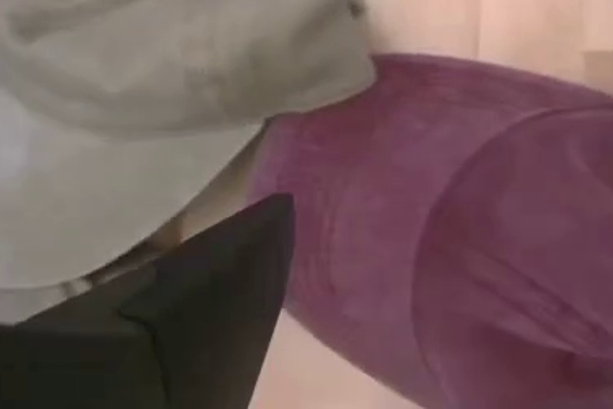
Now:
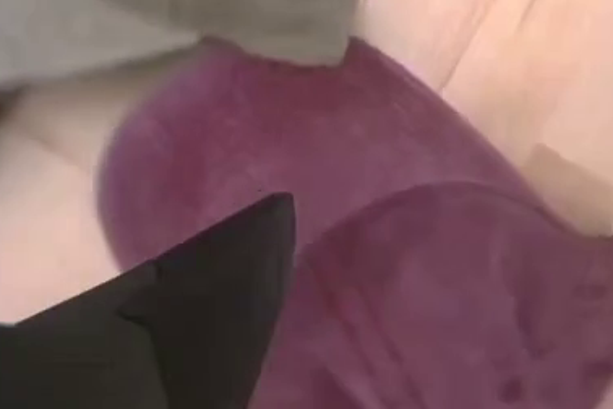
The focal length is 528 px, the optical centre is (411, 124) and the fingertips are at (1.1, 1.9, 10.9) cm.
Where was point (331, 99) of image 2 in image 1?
[382, 111]
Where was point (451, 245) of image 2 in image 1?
[535, 173]
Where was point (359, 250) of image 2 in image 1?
[459, 214]
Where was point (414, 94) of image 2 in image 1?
[450, 71]
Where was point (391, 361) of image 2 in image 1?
[533, 290]
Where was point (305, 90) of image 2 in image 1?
[359, 115]
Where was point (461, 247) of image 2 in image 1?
[544, 170]
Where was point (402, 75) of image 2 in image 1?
[433, 61]
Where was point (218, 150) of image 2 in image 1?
[318, 195]
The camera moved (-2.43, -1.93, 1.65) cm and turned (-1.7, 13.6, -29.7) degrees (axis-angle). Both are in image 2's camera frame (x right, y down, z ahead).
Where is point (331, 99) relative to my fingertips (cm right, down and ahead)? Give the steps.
In image 1: (382, 111)
Lens distortion: small
Without the rotation = (382, 111) rotated by (1.7, -13.6, 29.7) degrees = (273, 49)
Disparity in x = 273 - 331 = -58 px
Pixels from centre = 273 - 411 = -138 px
Depth = (focal length * move right - pixels from centre * move ahead) / disparity = (528 * (-2.43) - (-138) * 1.65) / (-58) = (-1283.04 - (-227.7)) / (-58) = -1055.34 / (-58) = 18.2 cm
Right of the camera = (x - centre x) * depth / focal length = (331 - 411) * 18.2 / 528 = -2.8 cm
Down from the camera = (y - centre y) * depth / focal length = (99 - 124) * 18.2 / 528 = -0.9 cm
From the fingertips = (right, down, depth) - fingertips = (-2.8, -0.9, 18.2) - (1.1, 1.9, 10.9) = (-3.9, -2.8, 7.3) cm
Between the fingers? no
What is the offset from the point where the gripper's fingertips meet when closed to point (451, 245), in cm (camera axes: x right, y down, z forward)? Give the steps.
In image 1: (535, 173)
Lens distortion: small
Without the rotation = (535, 173) rotated by (1.7, -13.6, 29.7) degrees = (377, 179)
Disparity in x = 377 - 451 = -74 px
Pixels from centre = 377 - 411 = -34 px
Depth = (focal length * move right - pixels from centre * move ahead) / disparity = (528 * (-2.43) - (-34) * 1.65) / (-74) = (-1283.04 - (-56.1)) / (-74) = -1226.94 / (-74) = 16.6 cm
Right of the camera = (x - centre x) * depth / focal length = (451 - 411) * 16.6 / 528 = 1.3 cm
Down from the camera = (y - centre y) * depth / focal length = (245 - 124) * 16.6 / 528 = 3.8 cm
From the fingertips = (right, down, depth) - fingertips = (1.3, 3.8, 16.6) - (1.1, 1.9, 10.9) = (0.2, 1.9, 5.7) cm
Between the fingers? no
